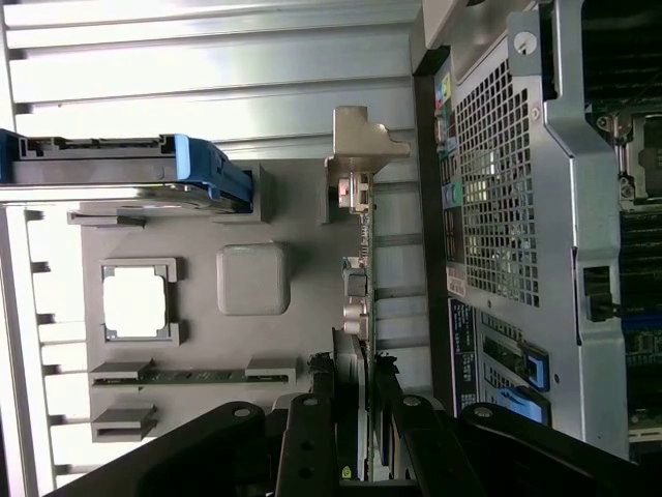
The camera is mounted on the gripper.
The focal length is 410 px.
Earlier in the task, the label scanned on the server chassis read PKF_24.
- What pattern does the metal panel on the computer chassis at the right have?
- It has a grid of many small holes.
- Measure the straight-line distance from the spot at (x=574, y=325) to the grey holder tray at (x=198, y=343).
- 9.9 inches
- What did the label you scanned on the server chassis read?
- The label read PKF_24.
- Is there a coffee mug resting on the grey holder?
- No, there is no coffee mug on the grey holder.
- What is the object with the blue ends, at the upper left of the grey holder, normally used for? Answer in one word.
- Storage
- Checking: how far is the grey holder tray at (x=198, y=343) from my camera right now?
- 12.1 inches
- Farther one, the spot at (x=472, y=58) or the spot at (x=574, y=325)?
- The spot at (x=472, y=58)
